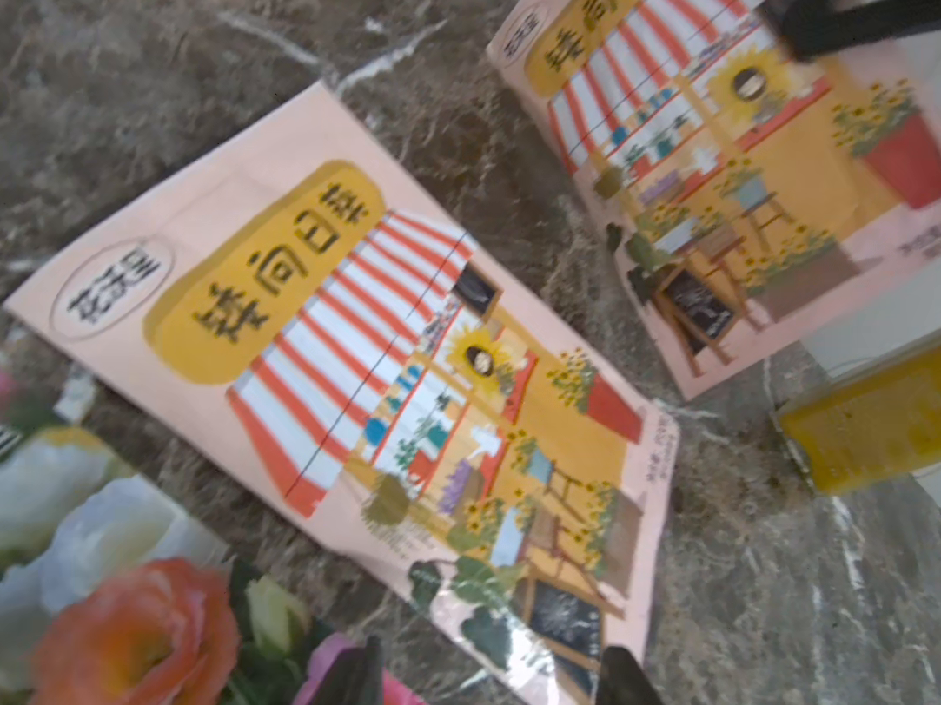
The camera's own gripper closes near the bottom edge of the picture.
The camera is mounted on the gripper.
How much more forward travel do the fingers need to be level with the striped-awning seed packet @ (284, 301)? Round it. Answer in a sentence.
The approach depth from the fingertips to the striped-awning seed packet @ (284, 301) is about 8 cm.
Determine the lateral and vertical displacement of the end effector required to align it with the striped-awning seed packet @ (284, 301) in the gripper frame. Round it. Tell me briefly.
It's 5 cm to the left and 3 cm up.
